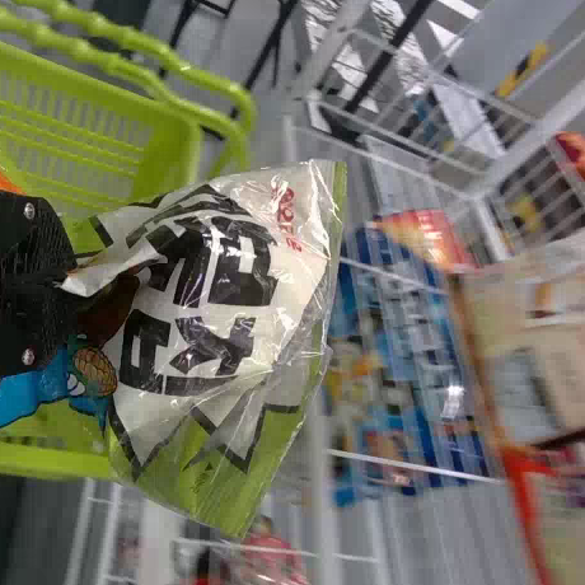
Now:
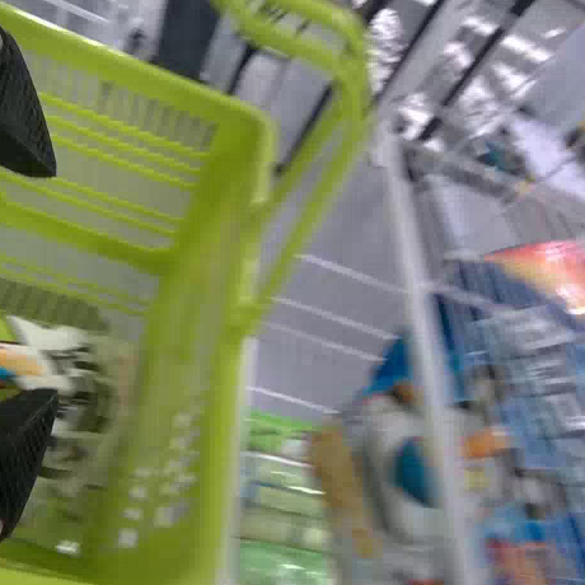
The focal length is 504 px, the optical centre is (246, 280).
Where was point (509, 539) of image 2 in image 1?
[377, 430]
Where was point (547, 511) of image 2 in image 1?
[402, 409]
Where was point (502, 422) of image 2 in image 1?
[378, 349]
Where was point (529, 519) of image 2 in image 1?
[389, 415]
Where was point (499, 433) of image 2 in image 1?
[374, 357]
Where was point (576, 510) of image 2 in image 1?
[421, 406]
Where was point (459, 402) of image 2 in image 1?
[349, 336]
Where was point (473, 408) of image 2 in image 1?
[358, 340]
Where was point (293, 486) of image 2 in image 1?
hidden
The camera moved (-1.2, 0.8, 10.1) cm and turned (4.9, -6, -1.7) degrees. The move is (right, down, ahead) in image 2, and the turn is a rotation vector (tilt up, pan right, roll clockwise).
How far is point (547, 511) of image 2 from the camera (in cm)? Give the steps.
In image 1: (402, 409)
Lens distortion: small
With the camera's turn undone = (402, 409) rotated by (-4.9, 6, 1.7) degrees = (462, 468)
Shift in x = 462 − 547 = -85 px
Pixels from centre = 462 − 246 = 216 px
Depth = (focal length × move right − pixels from centre × move ahead) ÷ shift = (504 × (-1.2) − 216 × 10.1) ÷ (-85) = (-604.8 − 2181.6) ÷ (-85) = -2786.4 ÷ (-85) = 32.8 cm
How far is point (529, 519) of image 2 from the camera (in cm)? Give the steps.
In image 1: (389, 415)
Lens distortion: small
With the camera's turn undone = (389, 415) rotated by (-4.9, 6, 1.7) degrees = (448, 474)
Shift in x = 448 − 529 = -81 px
Pixels from centre = 448 − 246 = 202 px
Depth = (focal length × move right − pixels from centre × move ahead) ÷ shift = (504 × (-1.2) − 202 × 10.1) ÷ (-81) = (-604.8 − 2040.2) ÷ (-81) = -2645 ÷ (-81) = 32.7 cm
